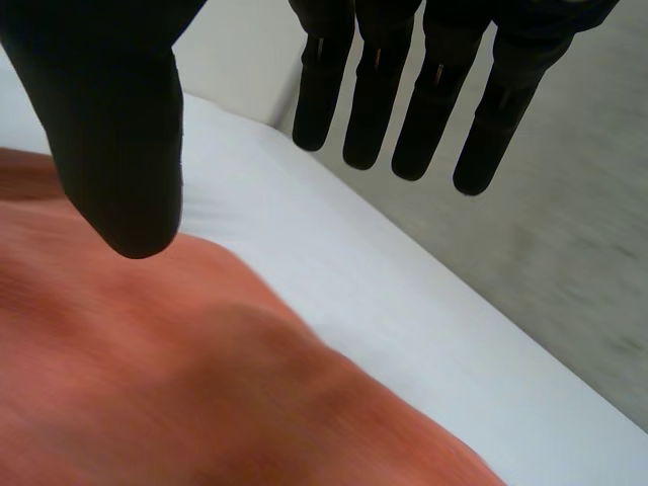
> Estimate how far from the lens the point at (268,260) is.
Roughly 37 cm
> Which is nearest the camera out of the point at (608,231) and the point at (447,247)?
The point at (608,231)
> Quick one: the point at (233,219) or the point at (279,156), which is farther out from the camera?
The point at (279,156)
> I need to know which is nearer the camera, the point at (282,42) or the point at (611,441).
The point at (611,441)
